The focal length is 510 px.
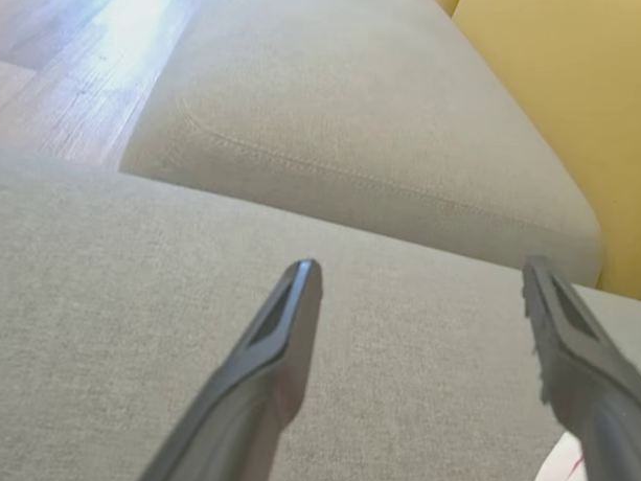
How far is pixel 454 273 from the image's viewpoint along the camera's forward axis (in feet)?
1.21

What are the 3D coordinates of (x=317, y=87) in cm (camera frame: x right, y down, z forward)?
(-0.2, -16.9, 56.7)

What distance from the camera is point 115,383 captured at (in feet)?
0.73

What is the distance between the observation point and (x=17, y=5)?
1.27 meters

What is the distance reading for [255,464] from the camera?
0.07m

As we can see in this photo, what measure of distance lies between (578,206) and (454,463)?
19.72 inches

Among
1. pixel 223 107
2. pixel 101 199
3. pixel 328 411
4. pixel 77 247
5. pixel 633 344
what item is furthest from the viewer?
pixel 223 107

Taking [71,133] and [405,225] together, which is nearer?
[405,225]

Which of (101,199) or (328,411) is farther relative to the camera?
(101,199)

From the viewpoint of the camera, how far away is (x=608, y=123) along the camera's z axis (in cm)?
70.0

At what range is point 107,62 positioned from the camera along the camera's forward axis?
3.994ft

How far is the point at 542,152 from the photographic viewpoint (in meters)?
0.71

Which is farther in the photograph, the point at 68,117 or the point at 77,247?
the point at 68,117

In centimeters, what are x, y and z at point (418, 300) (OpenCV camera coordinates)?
(6.3, 3.8, 32.2)

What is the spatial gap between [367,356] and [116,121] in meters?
0.93

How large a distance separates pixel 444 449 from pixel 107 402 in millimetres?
145

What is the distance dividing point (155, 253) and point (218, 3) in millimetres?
559

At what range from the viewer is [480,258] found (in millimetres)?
548

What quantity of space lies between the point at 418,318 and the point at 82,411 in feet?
0.58

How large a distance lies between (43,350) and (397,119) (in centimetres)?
44.1

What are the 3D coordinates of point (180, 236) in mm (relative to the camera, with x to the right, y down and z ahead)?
(-78, -2, 310)

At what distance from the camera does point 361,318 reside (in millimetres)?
292

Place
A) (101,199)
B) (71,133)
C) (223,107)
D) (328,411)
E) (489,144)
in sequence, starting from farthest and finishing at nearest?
(71,133) → (489,144) → (223,107) → (101,199) → (328,411)
